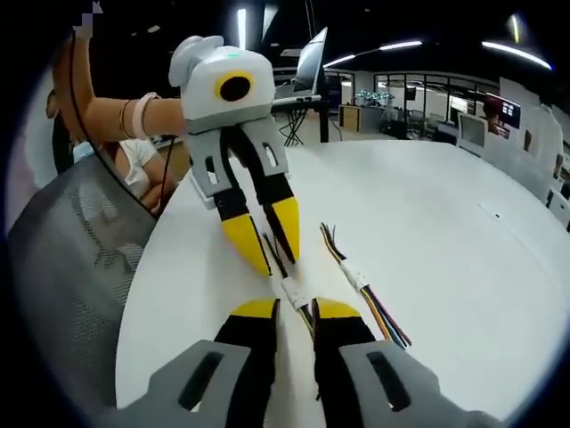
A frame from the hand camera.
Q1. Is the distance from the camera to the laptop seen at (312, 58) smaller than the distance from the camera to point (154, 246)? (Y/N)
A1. N

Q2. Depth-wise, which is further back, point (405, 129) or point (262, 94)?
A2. point (405, 129)

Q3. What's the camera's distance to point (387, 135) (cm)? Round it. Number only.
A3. 385

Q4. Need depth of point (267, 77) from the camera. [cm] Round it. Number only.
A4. 11

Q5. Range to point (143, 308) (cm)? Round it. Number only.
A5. 13

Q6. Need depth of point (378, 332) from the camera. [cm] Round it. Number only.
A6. 11

